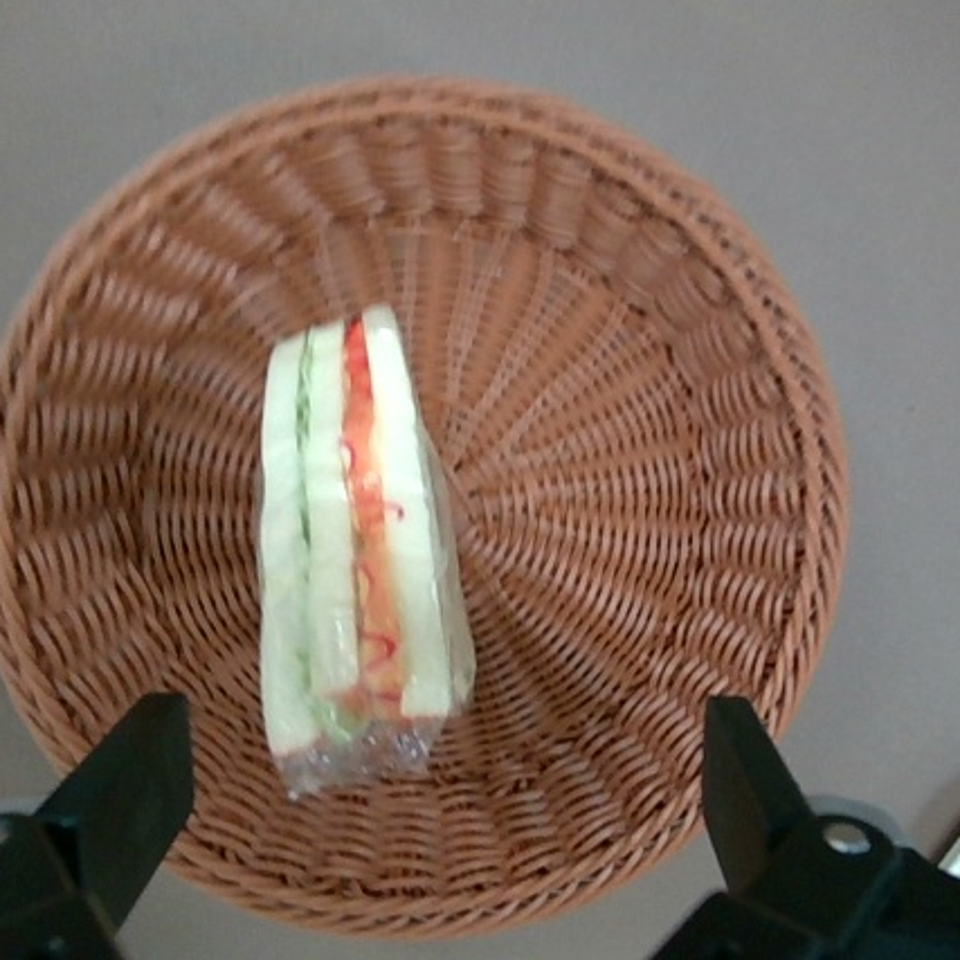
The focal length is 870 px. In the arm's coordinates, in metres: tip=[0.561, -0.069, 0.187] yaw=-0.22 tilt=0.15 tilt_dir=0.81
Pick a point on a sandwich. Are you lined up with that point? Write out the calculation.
Sandwich: pixel (358, 554)
Where the gripper would land: (451, 618)
Gap right in the picture ~ -0.024 m
Gap up in the picture ~ 0.018 m
Picture right, in the arm's axes = (cos(yaw), sin(yaw)) = (cos(-0.22), sin(-0.22)) = (0.976, -0.218)
Picture up, in the arm's axes = (-sin(yaw), cos(yaw)) = (0.218, 0.976)
Move = gap right * picture right + gap up * picture up = -0.024 * (0.976, -0.218) + 0.018 * (0.218, 0.976) = (-0.019, 0.023) m
Target = tip + move = (0.561, -0.069) + (-0.019, 0.023) = (0.542, -0.046) m
Distance to move = sqrt((-0.019)**2 + 0.023**2) = 0.030 m
Lined up (within 0.02 m)? 0.030 >= 0.02, so no
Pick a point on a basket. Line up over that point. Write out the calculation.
Basket: pixel (646, 488)
Where the gripper would land: (451, 618)
Gap right in the picture ~ 0.076 m
Gap up in the picture ~ 0.024 m
Picture right, in the arm's axes = (cos(yaw), sin(yaw)) = (cos(-0.22), sin(-0.22)) = (0.976, -0.218)
Picture up, in the arm's axes = (-sin(yaw), cos(yaw)) = (0.218, 0.976)
Move = gap right * picture right + gap up * picture up = 0.076 * (0.976, -0.218) + 0.024 * (0.218, 0.976) = (0.079, 0.007) m
Target = tip + move = (0.561, -0.069) + (0.079, 0.007) = (0.640, -0.062) m
Distance to move = sqrt(0.079**2 + 0.007**2) = 0.079 m
Lined up to begin with (within 0.02 m)? 0.079 >= 0.02, so no
